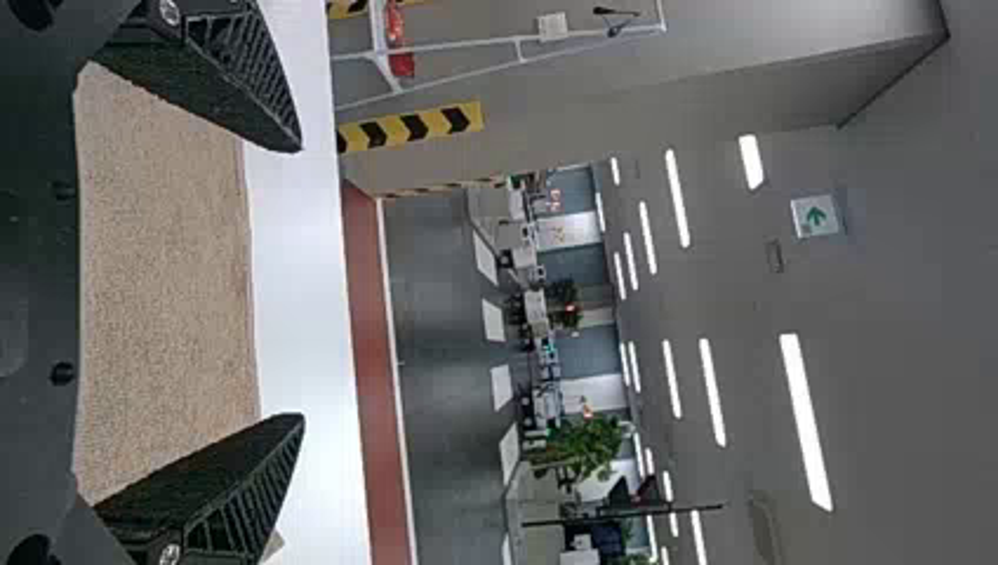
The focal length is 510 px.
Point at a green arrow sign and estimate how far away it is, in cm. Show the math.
Location: (815, 217)
Endpoints: (794, 219), (836, 213)
Size in pixels = √((836 - 794)² + (219 - 213)²) = 42 px
True size ≈ 23.3 cm
Depth = focal length · true size / size in pixels = 510 · 23.3 / 42 = 282.9 cm
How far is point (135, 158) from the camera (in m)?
0.277
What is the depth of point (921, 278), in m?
2.366
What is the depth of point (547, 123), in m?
2.354
